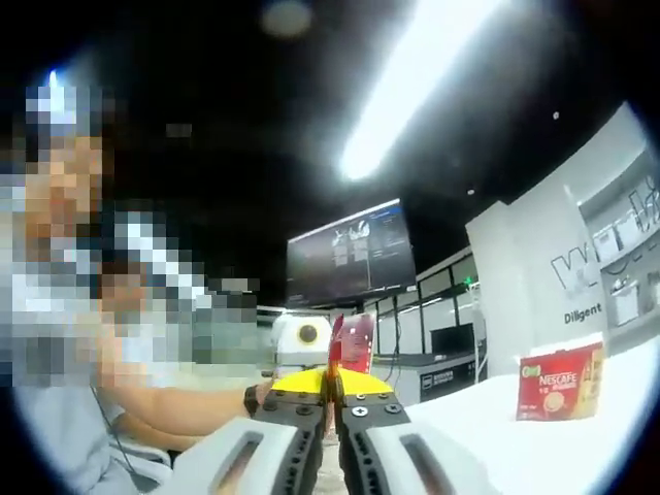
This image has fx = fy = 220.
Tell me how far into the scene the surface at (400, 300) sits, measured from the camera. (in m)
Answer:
Somewhere near 4.89 meters.
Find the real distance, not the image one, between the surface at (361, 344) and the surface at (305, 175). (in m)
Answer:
Best guess: 1.91 meters.
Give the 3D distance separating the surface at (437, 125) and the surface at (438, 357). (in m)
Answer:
Around 2.58 meters, point to point.
